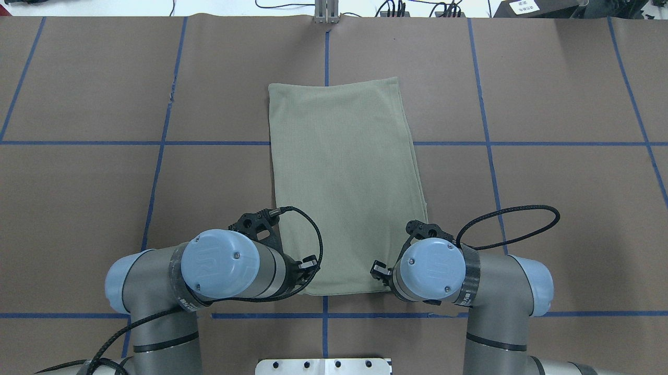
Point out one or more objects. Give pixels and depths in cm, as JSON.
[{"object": "aluminium frame post", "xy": [326, 11], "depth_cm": 99.1}]
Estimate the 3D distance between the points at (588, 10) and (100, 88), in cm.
144.4
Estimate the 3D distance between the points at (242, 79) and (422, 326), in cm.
74.7
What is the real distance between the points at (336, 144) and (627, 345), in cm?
74.5
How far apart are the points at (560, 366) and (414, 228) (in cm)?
27.8
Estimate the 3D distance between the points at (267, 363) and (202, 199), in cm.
38.7
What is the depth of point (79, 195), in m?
0.84
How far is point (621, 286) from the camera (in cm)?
79.1
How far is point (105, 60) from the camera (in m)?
0.98
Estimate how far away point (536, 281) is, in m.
0.47
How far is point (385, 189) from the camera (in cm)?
85.1
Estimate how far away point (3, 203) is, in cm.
82.9
